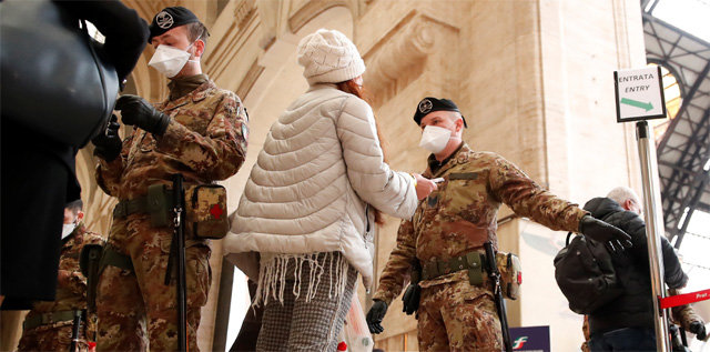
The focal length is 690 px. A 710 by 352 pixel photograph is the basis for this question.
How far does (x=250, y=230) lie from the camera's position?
2.58 metres

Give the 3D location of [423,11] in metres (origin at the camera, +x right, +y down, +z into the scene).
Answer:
(0.72, -1.73, 7.32)

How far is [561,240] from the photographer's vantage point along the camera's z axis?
232 inches

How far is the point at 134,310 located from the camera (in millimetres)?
2707

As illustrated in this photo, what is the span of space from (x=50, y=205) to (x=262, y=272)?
1.03 m

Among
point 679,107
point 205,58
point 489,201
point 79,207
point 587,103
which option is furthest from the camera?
point 679,107

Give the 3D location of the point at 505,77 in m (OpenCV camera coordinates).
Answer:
(1.42, -0.94, 6.57)

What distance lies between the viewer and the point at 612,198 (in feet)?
15.1

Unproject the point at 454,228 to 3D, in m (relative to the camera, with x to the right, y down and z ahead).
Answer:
(0.52, 0.27, 3.61)

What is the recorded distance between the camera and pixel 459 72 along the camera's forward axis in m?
7.30

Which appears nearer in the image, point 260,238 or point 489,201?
point 260,238

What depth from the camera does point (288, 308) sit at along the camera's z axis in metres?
2.57

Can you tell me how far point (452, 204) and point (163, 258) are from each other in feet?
5.33

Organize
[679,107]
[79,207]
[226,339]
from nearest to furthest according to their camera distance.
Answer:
[79,207] < [226,339] < [679,107]

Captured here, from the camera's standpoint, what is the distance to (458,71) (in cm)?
731

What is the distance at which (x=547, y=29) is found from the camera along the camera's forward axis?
6.57 meters

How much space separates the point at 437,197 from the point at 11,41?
2514 millimetres

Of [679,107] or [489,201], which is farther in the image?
[679,107]

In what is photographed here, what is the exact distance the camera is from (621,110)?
3.69 m

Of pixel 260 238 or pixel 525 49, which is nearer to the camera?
pixel 260 238

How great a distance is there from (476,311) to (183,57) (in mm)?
1786

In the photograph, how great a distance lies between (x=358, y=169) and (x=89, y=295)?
1.20m

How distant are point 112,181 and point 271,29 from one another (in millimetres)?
9298
